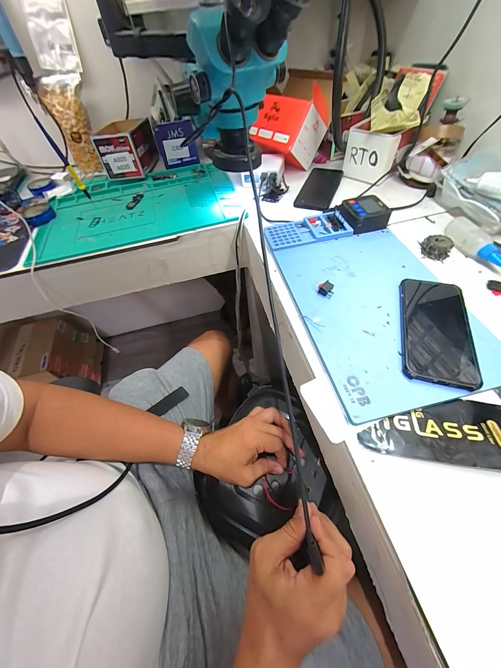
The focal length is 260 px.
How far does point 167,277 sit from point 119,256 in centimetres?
10.4

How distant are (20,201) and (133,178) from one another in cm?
28.3

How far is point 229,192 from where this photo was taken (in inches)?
23.56

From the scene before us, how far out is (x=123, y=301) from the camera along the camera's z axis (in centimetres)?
114.2

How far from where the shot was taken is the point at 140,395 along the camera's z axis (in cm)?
48.7

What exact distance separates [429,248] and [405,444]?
1.091 ft

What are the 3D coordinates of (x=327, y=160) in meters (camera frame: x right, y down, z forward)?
(0.204, -0.461, 0.677)

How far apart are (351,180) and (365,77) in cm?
29.2

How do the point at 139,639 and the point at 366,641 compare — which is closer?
the point at 139,639

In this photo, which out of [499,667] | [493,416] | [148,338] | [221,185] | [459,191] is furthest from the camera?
[148,338]

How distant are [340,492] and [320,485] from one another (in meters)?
0.068

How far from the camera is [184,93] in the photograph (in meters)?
0.468

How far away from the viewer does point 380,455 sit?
261 millimetres

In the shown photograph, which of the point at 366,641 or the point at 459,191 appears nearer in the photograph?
the point at 366,641

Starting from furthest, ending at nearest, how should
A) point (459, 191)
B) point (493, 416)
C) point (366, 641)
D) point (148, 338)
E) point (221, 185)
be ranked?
1. point (148, 338)
2. point (221, 185)
3. point (459, 191)
4. point (366, 641)
5. point (493, 416)

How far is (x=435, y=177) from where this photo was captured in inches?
21.36

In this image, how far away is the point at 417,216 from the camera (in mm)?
503

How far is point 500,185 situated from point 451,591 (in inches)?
23.05

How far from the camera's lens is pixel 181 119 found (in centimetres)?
58.4

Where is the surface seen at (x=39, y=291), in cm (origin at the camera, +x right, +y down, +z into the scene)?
(-43.3, -8.7, 52.4)

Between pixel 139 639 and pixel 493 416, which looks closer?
pixel 139 639

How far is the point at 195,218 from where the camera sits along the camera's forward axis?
53.9cm

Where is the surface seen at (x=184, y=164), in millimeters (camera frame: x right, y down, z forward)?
(-177, -454, 684)
